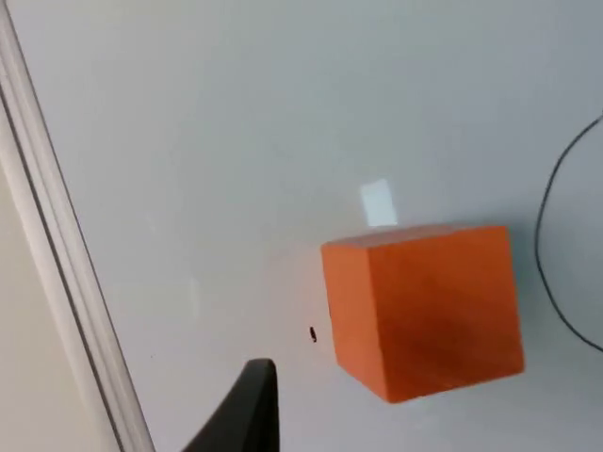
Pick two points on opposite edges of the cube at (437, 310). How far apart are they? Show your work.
Real size ≈ 6.8 cm
Edge pixels: (332, 324), (517, 301)
Apparent size = sqrt((517 - 332)^2 + (324 - 301)^2) = 186 px
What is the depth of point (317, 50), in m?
0.234
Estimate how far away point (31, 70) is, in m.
0.207
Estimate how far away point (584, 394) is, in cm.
25.9
